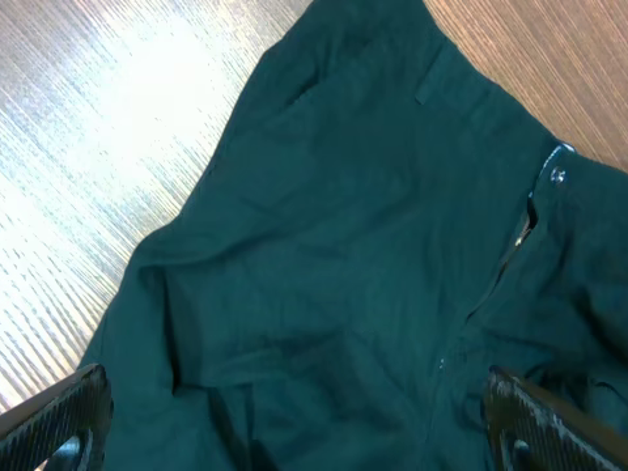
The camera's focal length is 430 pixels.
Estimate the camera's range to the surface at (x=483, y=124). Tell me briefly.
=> The surface at (x=483, y=124) is at a depth of 330 mm.
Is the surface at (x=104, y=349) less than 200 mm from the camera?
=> No
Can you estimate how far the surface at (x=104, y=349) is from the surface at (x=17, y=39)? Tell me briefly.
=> Between the surface at (x=17, y=39) and the surface at (x=104, y=349), the distance is 211 mm.
